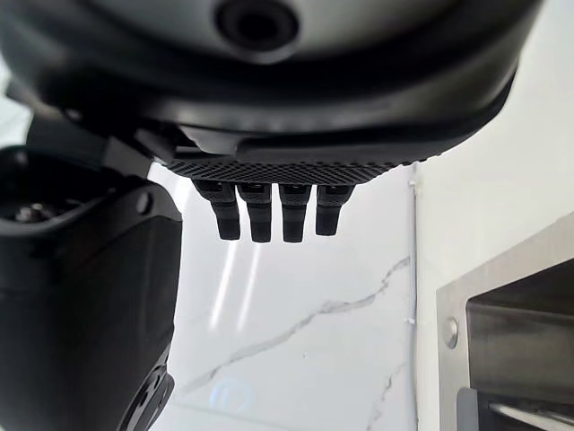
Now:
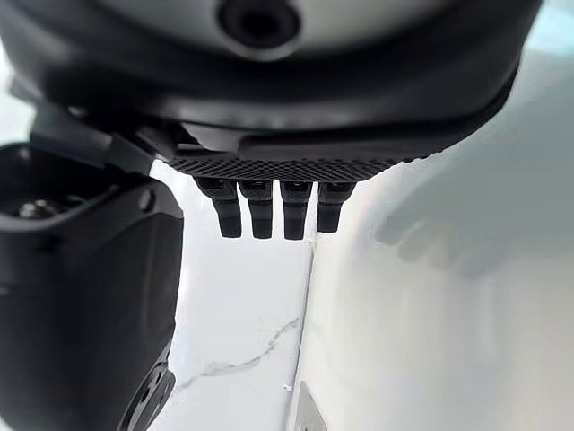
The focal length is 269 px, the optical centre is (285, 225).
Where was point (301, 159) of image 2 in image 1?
on the gripper
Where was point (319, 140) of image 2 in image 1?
on the gripper
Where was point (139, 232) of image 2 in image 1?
on the gripper
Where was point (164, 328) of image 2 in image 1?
on the gripper
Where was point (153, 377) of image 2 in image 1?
on the gripper
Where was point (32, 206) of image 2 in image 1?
on the gripper
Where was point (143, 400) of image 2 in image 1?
on the gripper
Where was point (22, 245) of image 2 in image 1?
on the gripper
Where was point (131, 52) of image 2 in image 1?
on the gripper
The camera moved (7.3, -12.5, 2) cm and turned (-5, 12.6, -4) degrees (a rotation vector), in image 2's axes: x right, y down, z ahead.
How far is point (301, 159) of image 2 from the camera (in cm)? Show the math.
Same point in image 1: it moves with the camera, so can't triangulate
Depth: about 6.9 cm
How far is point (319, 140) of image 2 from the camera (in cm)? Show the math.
Same point in image 1: it moves with the camera, so can't triangulate
Depth: about 6.0 cm
